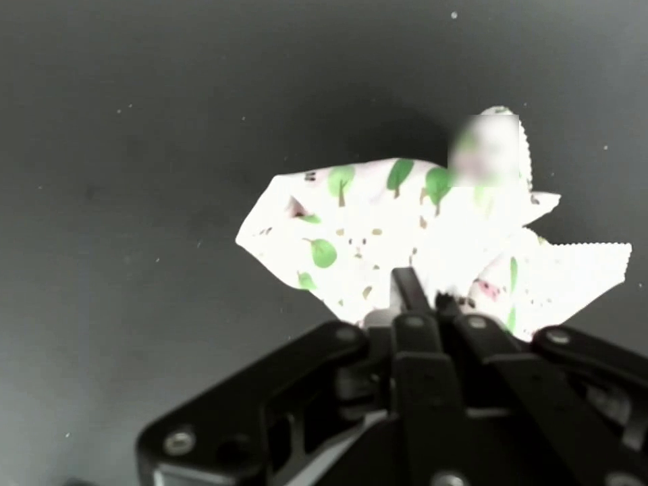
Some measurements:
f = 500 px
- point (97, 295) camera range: 12.5 inches.
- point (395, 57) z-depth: 9.4 inches.
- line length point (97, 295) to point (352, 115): 7.8 inches.
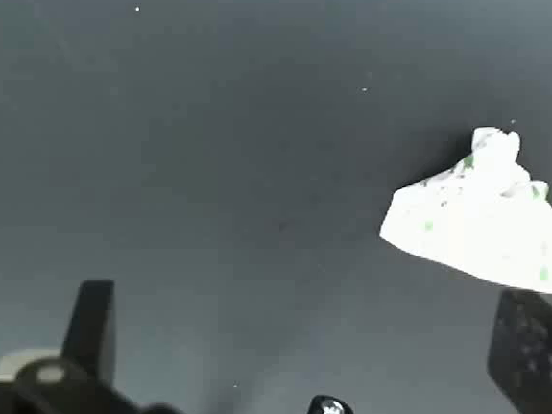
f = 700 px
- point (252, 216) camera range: 26.3 inches.
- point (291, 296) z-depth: 27.8 inches.
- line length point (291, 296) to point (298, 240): 2.5 inches.
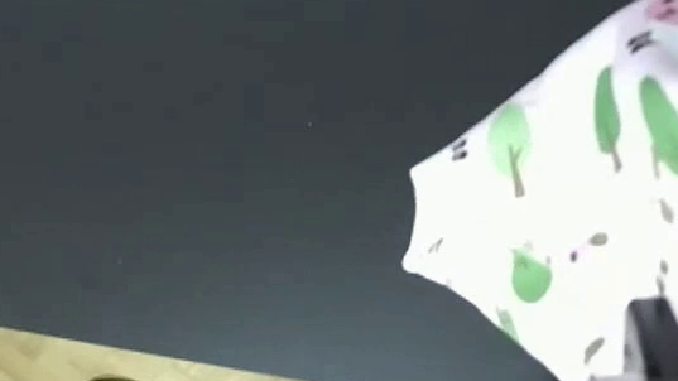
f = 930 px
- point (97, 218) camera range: 23.5 inches.
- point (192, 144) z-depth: 21.2 inches.
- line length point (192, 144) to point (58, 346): 62.6 inches.
